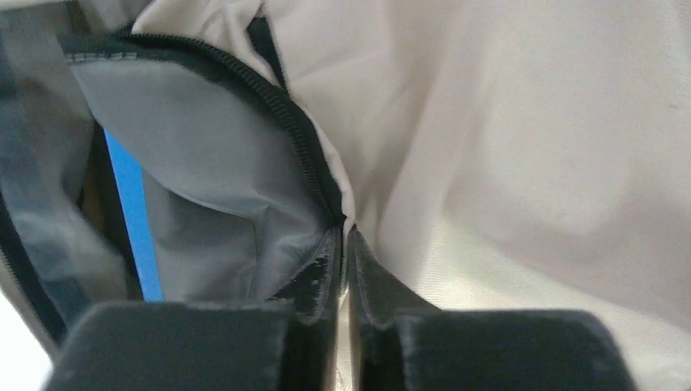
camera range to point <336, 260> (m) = 0.107
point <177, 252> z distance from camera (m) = 0.156
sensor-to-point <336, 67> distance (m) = 0.135
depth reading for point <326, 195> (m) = 0.137
